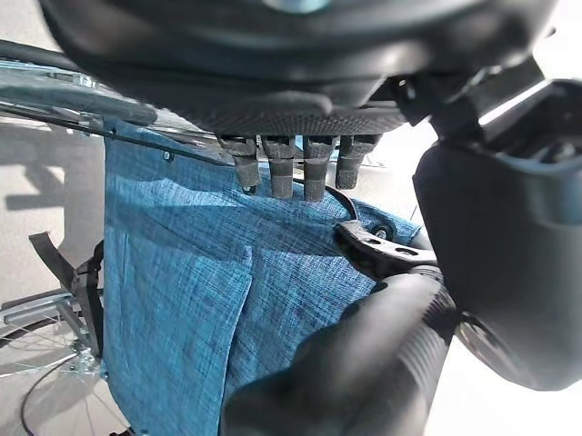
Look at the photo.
How far from the camera would you say pixel (385, 84) is? A rough figure will do.
7 centimeters
What's the depth to pixel (293, 217)? A rough figure will do.
24 centimeters
Tell me: pixel (177, 221) or pixel (285, 106), which is nearer the camera?
pixel (285, 106)
